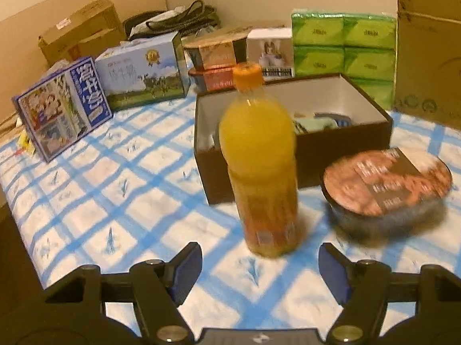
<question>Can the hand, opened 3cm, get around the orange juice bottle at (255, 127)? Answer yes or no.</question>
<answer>No</answer>
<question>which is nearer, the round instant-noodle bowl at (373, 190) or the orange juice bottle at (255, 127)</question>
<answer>orange juice bottle</answer>
